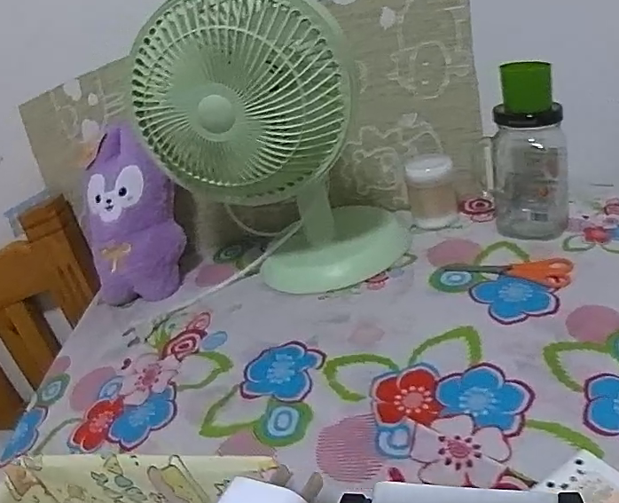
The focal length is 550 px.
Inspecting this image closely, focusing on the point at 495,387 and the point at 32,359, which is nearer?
the point at 495,387

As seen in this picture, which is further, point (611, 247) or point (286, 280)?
point (286, 280)

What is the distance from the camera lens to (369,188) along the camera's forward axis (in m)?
0.70

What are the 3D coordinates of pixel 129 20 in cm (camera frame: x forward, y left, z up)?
(62.5, 24.0, 29.5)

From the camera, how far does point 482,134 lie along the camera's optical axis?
25.56 inches

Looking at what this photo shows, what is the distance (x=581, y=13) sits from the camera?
559 mm

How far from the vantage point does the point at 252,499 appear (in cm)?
13.7

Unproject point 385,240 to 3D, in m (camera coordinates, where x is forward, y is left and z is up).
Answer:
(0.588, -0.081, 0.011)

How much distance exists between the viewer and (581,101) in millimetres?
610

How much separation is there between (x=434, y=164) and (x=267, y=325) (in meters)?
0.26

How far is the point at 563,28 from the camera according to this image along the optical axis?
57.3cm

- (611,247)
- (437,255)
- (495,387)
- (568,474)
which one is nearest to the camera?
(568,474)

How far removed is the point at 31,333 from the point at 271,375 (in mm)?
548

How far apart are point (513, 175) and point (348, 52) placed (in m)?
0.22

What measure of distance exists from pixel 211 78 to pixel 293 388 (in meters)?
0.27

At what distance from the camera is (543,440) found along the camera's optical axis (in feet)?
1.04

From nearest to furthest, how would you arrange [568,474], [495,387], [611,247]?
[568,474] → [495,387] → [611,247]

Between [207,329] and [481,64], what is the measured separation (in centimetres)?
43.2

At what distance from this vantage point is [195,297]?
0.64 metres

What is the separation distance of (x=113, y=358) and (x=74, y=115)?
0.34 metres

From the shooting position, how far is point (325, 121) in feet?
1.50

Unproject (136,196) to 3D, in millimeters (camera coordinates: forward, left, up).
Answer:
(635, 210, 72)

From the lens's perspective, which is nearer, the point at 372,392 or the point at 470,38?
the point at 372,392
